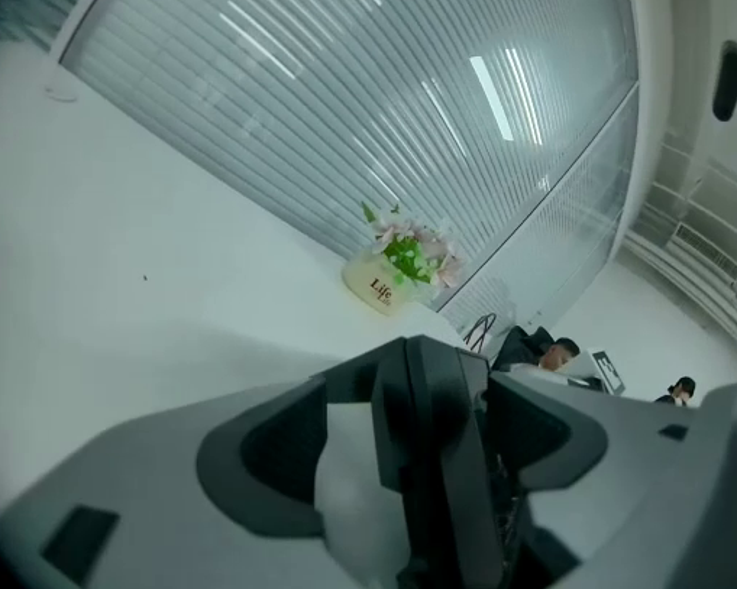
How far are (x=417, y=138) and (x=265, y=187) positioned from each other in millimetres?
304

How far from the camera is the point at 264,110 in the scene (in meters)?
0.26

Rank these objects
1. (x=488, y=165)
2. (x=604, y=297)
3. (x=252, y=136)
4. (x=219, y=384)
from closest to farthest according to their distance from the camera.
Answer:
1. (x=219, y=384)
2. (x=252, y=136)
3. (x=488, y=165)
4. (x=604, y=297)

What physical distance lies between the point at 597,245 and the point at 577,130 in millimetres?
1310

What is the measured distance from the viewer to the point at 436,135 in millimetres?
365

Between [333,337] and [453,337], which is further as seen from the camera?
[453,337]

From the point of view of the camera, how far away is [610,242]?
1286 millimetres

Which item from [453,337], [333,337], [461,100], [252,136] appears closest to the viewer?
[333,337]

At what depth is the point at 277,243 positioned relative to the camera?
29.8 centimetres

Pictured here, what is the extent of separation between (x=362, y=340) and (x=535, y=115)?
714mm

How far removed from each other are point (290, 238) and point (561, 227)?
1.12 metres

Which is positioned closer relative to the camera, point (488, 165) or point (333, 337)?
point (333, 337)

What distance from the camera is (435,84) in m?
0.29

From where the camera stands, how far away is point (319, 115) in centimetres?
28.9

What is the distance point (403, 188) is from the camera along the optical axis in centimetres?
43.3

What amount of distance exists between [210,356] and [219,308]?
0.143 feet

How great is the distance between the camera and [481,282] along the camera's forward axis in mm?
744

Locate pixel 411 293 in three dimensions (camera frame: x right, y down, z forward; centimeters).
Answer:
(7.2, -0.2, 35.9)

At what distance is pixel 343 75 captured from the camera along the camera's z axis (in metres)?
0.25

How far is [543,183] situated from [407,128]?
0.57 metres

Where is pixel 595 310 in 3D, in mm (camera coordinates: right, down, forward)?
(2533, 268, 1691)

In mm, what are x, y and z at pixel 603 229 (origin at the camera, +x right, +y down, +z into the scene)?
(1712, -440, 1007)

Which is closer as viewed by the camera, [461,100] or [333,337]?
[333,337]
